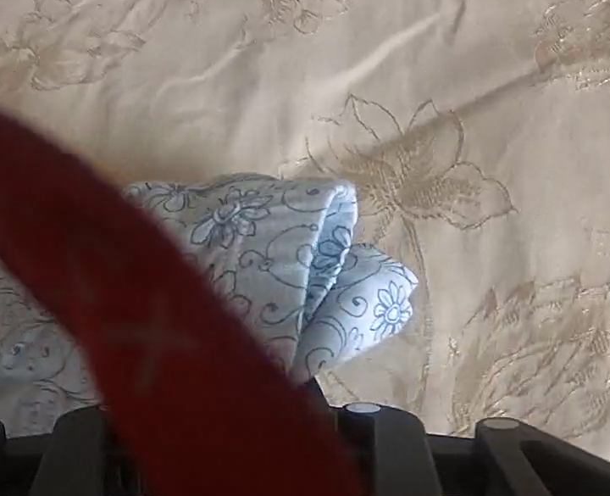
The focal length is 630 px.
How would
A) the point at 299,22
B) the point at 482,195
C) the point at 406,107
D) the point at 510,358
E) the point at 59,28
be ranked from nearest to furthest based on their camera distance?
the point at 510,358
the point at 482,195
the point at 406,107
the point at 299,22
the point at 59,28

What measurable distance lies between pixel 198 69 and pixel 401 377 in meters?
0.151

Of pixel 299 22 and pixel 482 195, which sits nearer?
pixel 482 195

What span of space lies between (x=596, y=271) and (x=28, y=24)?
0.958ft

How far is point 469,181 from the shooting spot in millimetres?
205

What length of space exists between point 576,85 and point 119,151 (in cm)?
17.9

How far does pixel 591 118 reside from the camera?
20.1 cm

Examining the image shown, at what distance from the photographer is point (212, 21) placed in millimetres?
266

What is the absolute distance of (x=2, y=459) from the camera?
0.266 ft

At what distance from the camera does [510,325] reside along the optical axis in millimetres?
185

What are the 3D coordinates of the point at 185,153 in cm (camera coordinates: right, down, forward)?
(-4.6, -3.7, 24.0)

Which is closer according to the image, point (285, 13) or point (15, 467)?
point (15, 467)

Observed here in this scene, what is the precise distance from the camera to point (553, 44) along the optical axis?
0.718 ft

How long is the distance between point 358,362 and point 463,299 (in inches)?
1.48

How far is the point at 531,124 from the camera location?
0.207 meters

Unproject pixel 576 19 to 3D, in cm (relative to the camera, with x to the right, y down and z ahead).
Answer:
(10.8, -8.8, 22.1)

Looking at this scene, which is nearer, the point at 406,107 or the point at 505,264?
the point at 505,264

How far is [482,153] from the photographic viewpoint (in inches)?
8.17

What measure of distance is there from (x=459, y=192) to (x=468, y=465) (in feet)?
0.417

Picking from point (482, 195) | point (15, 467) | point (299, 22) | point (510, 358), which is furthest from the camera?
point (299, 22)

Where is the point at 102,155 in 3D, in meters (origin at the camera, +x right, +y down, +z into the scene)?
(-0.083, -0.038, 0.251)

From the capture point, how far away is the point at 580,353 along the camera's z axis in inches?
6.84

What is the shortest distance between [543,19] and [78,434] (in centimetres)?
22.2
